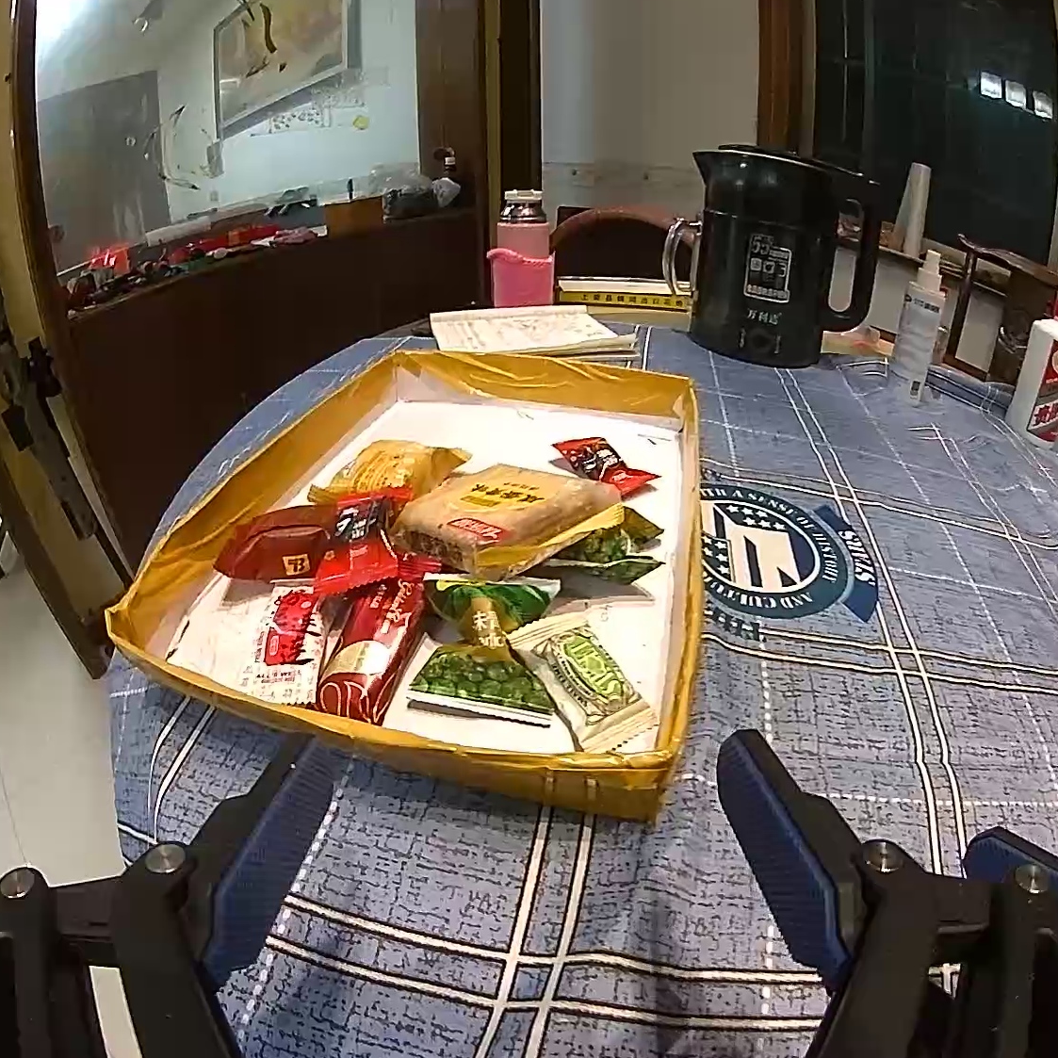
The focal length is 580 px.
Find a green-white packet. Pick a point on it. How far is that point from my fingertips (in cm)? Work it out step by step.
Where the fingertips would meet: at (523, 733), depth ≈ 13.1 cm
Green-white packet: at (560, 649), depth ≈ 20.9 cm
Ahead = object depth − fingertip depth = 20.9 − 13.1 = 7.8 cm
Right of the fingertips ≈ 1.3 cm
Down from the fingertips ≈ -1.0 cm
Total distance = √(ahead² + right² + down²) = √(7.8² + 1.3² + (-1.0)²) = 8.0 cm
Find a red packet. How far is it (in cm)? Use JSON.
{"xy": [591, 458], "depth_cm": 34.2}
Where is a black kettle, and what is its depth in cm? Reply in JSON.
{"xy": [764, 241], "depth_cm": 47.7}
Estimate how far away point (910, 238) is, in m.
1.154
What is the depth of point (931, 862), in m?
0.157
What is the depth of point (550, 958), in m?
0.145
